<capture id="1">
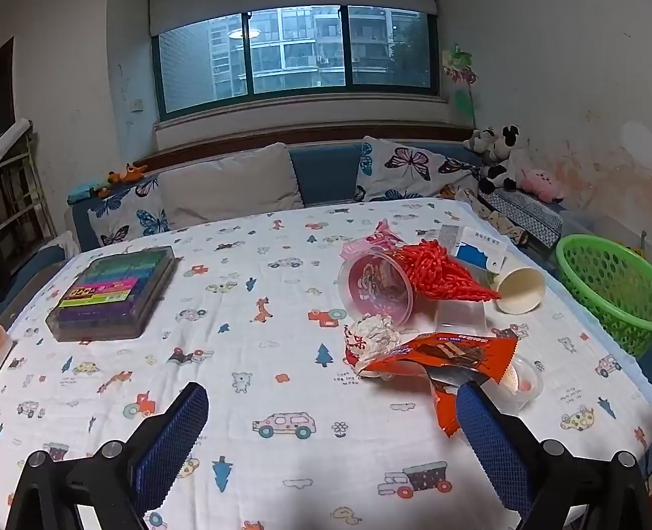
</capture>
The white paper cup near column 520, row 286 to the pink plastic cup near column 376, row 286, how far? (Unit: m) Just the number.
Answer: 0.191
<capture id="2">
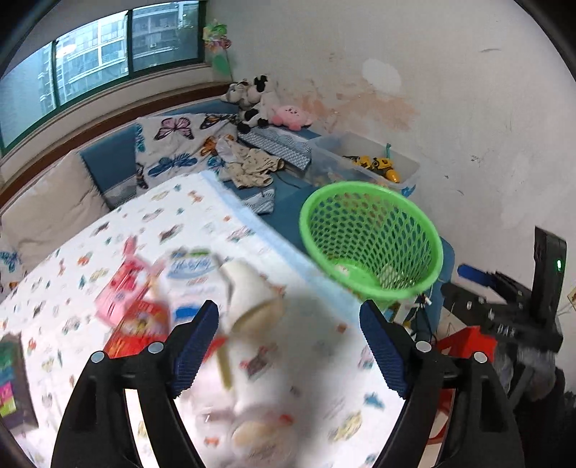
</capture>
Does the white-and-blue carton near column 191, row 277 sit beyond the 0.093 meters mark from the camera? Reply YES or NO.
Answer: YES
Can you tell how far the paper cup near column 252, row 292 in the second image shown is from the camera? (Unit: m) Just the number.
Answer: 0.244
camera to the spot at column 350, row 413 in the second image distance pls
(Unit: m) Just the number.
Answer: 0.199
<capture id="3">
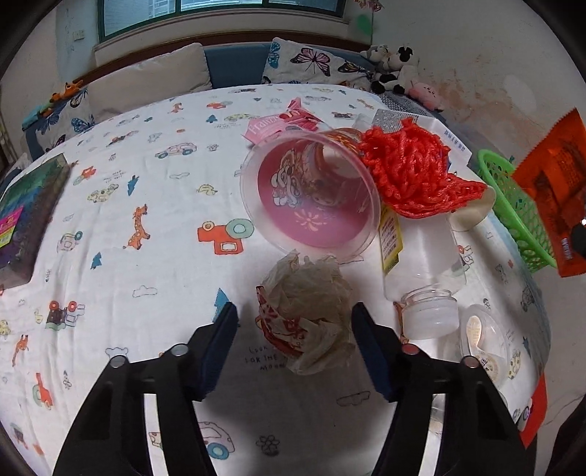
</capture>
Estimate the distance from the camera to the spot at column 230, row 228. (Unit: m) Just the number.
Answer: 0.175
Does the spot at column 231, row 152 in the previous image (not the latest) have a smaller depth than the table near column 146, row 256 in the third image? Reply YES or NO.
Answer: NO
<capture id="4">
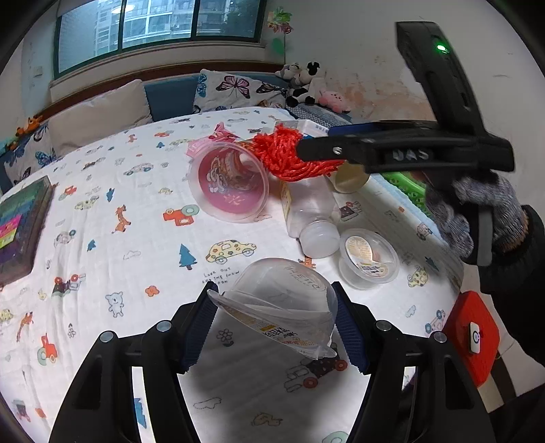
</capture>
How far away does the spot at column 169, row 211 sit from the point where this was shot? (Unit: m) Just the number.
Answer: 0.236
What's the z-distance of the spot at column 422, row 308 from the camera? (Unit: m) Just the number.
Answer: 0.188
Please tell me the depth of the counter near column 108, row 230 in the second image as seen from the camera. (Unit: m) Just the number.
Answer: 0.378
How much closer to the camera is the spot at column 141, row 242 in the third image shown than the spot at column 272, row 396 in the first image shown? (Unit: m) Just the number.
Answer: 0.106
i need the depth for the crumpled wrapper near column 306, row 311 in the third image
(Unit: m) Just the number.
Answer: 0.099
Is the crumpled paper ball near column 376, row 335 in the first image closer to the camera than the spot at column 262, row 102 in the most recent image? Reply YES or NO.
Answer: YES
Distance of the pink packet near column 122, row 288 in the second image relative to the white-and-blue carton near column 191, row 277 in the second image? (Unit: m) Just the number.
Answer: 0.154
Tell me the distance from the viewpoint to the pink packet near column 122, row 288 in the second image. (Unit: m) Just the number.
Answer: 0.264
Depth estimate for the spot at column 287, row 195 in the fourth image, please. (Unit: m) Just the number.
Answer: 0.235
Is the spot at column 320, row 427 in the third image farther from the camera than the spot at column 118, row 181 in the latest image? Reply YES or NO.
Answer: NO
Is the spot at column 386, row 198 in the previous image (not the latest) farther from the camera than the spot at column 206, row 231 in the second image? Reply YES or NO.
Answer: NO
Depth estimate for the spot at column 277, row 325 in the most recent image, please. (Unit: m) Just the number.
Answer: 0.073
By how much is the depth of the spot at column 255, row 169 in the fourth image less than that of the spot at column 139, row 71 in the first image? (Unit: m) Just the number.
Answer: 1.213
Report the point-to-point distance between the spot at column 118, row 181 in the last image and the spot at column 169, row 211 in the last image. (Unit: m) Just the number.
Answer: 0.139
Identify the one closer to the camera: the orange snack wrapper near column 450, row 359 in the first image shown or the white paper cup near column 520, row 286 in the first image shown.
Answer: orange snack wrapper
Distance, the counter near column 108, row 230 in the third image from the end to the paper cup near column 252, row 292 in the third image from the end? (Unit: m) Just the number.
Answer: 0.396
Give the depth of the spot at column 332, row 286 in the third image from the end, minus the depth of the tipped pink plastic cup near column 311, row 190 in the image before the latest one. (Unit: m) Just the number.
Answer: 0.123
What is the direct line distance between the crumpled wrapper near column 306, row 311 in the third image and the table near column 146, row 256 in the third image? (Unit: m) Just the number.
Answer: 0.136
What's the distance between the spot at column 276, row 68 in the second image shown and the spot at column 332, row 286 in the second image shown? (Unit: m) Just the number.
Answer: 1.345
